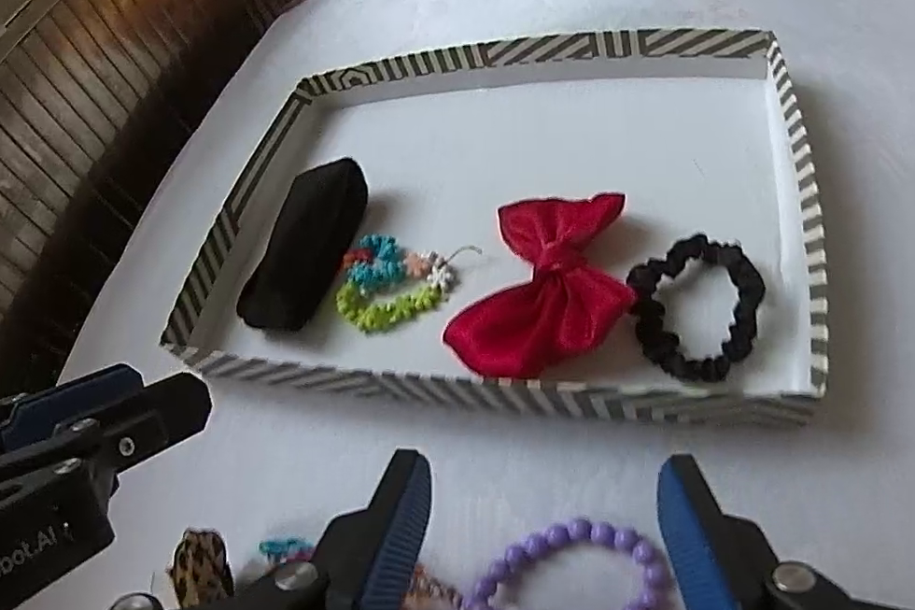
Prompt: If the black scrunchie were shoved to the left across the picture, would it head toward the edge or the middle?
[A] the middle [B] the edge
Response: A

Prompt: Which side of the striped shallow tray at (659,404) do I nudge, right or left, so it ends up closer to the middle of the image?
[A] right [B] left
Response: A

